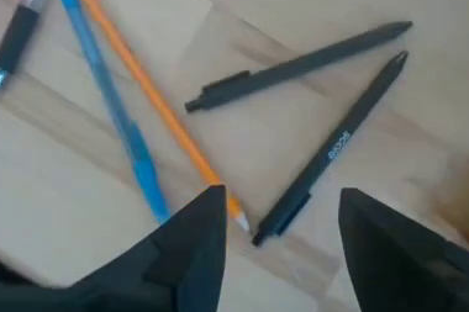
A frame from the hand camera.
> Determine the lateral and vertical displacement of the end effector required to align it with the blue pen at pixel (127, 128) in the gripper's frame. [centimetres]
8 cm left / 2 cm down
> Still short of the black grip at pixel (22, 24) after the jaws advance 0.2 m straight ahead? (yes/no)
no
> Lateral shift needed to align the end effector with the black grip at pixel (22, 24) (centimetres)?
14 cm left
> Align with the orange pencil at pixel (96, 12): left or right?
left
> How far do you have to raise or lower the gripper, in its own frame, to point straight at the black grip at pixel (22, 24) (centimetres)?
4 cm up
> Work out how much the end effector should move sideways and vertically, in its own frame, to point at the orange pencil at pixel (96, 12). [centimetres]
10 cm left / 4 cm up
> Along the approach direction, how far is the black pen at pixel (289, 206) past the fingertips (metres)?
about 0.11 m
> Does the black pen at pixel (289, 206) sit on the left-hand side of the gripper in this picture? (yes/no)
no
